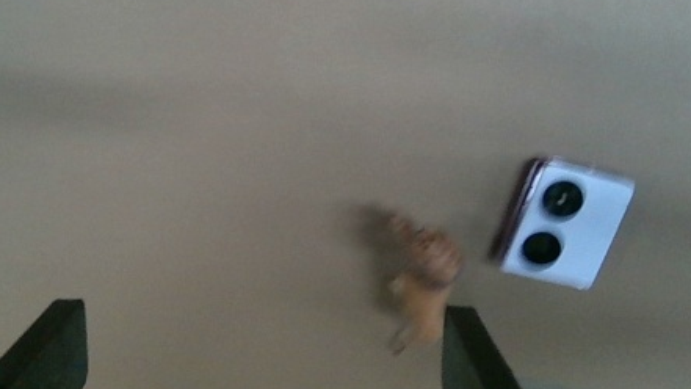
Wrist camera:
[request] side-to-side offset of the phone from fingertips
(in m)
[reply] Right 0.195 m.
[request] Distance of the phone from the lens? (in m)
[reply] 0.426 m.
